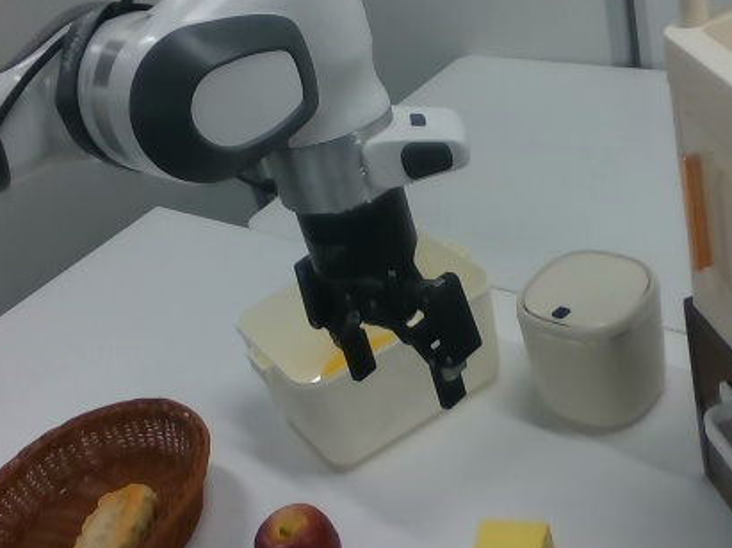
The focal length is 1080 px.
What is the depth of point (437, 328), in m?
0.715
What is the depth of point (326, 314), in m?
0.814
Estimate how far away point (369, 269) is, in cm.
71.0
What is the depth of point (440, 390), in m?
0.753
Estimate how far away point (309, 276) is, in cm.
78.7
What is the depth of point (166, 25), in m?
0.589
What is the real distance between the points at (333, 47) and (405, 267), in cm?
16.0
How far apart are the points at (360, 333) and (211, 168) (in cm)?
24.7
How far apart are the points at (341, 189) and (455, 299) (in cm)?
10.8
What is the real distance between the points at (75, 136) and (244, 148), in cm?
12.3
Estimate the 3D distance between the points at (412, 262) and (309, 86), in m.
0.155
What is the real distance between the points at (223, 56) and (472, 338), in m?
0.260
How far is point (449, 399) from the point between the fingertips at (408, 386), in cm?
5.0
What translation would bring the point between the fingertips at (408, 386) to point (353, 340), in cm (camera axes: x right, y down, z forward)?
-4.2, -3.3, 1.2
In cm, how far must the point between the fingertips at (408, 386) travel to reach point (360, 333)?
5.5
